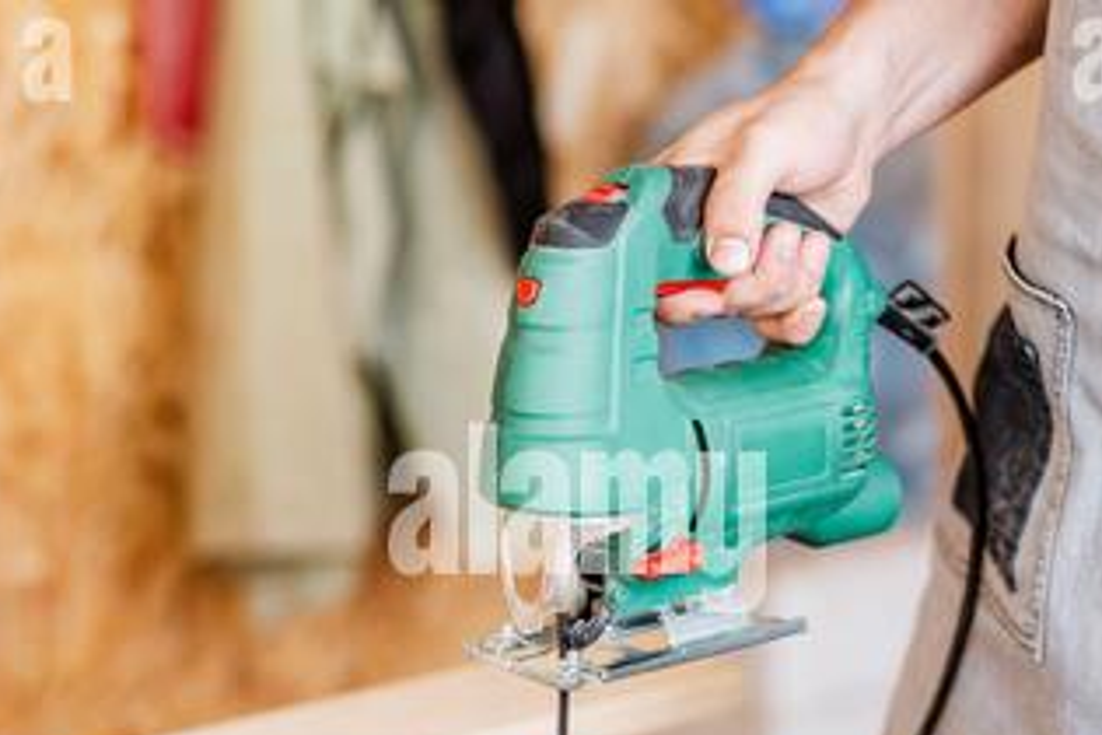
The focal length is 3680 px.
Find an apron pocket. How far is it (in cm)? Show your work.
Pixel: (1019, 456)
Edge pixels: (1009, 631), (1012, 243)
Span in pixels = sqrt((1012 - 1009)^2 + (631 - 243)^2) = 388 px
True span: about 15.0 cm
Distance from the camera = focal length * true span / span in pixels = 3680 * 15.0 / 388 = 142.3 cm
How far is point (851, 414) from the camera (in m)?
1.405
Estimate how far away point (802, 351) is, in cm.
140.0
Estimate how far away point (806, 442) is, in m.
1.381
